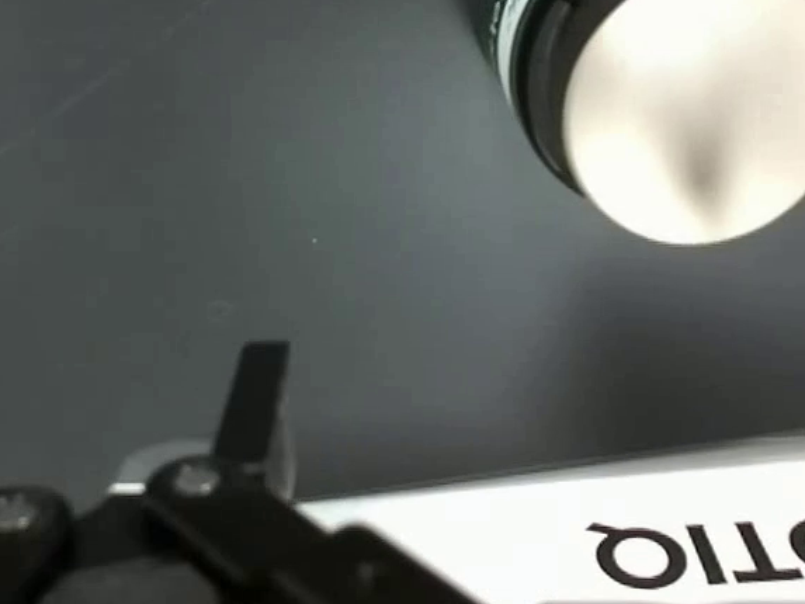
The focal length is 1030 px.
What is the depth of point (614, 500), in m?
0.350
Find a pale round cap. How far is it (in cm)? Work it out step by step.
Position in the image: (711, 75)
Endpoints: (615, 10), (802, 197)
Size in the image = sqrt((802 - 615)^2 + (197 - 10)^2) = 264 px
True size ≈ 5.2 cm
Distance = focal length * true size / size in the image = 1030 * 5.2 / 264 = 20.3 cm
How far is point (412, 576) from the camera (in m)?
0.092
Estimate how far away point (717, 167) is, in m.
0.196
